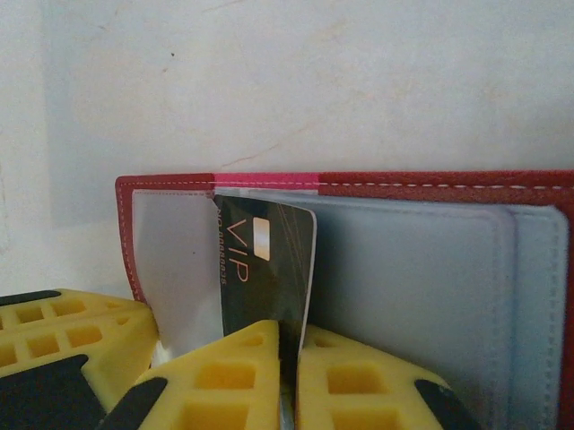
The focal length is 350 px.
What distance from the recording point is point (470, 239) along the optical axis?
0.225ft

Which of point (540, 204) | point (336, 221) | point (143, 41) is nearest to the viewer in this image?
point (540, 204)

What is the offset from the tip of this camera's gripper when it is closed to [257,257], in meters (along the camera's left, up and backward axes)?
(0.009, 0.022, -0.003)

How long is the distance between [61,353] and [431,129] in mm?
124

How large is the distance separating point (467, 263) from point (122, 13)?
0.154 metres

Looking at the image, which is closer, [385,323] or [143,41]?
[385,323]

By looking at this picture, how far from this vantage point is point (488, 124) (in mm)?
66

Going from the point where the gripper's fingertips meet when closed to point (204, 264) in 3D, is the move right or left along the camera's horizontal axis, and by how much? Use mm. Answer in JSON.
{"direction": "left", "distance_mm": 29}

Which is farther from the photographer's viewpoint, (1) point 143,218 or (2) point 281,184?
(1) point 143,218

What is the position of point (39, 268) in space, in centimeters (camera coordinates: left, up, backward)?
(17.5, -3.8, -24.7)

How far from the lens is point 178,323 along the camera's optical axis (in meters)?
0.135

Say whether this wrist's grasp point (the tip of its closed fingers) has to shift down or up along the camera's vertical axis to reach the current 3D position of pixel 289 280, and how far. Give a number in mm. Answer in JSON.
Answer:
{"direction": "up", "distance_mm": 18}

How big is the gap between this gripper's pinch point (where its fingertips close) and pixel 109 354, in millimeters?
63

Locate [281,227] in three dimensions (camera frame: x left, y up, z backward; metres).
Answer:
(0.001, -0.003, -0.088)

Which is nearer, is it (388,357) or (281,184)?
(388,357)

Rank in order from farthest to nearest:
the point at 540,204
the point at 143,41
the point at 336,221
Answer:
the point at 143,41 → the point at 336,221 → the point at 540,204

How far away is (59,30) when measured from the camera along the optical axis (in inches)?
7.06

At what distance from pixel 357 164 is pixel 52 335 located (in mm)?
112

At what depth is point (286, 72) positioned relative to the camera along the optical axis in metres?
0.094

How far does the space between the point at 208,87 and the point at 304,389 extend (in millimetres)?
93

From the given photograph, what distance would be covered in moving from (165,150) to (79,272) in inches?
4.53

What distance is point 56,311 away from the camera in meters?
0.132

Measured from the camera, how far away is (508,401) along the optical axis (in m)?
0.066

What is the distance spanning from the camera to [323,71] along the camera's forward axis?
87mm

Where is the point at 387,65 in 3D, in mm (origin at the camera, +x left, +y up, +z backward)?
(-22, 33, -77)

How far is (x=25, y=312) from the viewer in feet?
0.412

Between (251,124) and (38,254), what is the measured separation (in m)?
0.223
